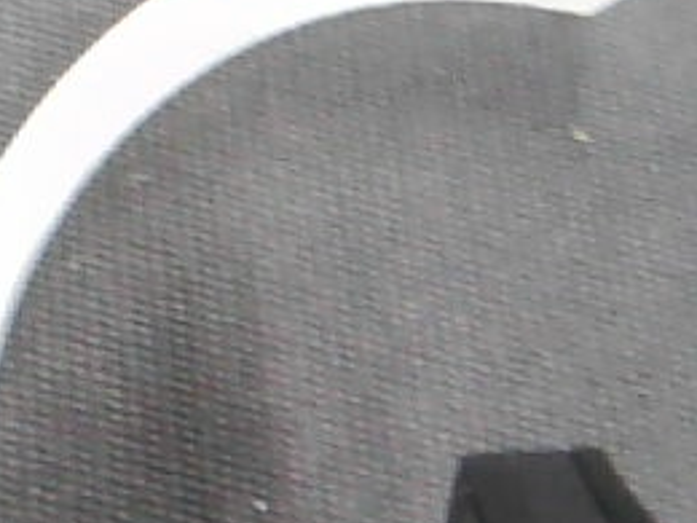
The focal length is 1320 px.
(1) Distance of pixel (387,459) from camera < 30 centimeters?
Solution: yes
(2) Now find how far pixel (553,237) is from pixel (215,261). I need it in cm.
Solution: 5.0
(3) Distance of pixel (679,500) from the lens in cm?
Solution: 19.9
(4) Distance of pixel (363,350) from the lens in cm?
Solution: 19.0
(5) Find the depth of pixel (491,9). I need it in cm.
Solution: 20.8
